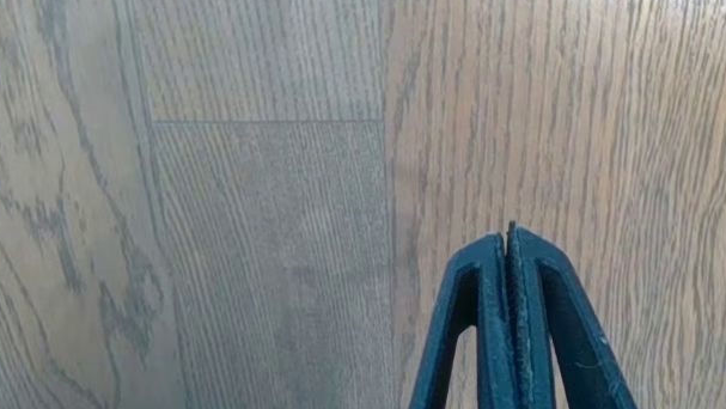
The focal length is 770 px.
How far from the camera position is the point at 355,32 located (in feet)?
1.323

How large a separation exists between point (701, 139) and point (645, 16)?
71 mm

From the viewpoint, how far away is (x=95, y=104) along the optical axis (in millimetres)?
433

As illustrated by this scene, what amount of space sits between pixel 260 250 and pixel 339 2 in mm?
141

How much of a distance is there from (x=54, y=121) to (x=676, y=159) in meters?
0.334

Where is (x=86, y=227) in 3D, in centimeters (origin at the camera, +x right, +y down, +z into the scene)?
(-15.6, 1.4, 45.2)

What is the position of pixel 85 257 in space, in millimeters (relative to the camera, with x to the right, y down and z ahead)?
(-159, 32, 457)

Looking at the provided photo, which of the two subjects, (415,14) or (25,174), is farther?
(25,174)

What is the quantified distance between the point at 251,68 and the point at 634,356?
266mm

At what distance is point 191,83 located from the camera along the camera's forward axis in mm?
422

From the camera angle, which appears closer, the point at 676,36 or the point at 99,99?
the point at 676,36

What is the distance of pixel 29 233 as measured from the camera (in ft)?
1.502

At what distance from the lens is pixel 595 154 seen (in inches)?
15.81

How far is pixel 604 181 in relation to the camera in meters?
0.404

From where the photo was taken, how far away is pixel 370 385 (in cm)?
45.4

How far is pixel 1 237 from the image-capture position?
462 mm

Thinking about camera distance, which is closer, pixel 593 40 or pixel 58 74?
pixel 593 40

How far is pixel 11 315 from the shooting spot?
18.68 inches

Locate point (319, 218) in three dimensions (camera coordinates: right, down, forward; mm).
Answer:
(-24, 8, 431)

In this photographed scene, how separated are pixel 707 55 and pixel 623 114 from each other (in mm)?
50

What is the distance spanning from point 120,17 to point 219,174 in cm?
9.2
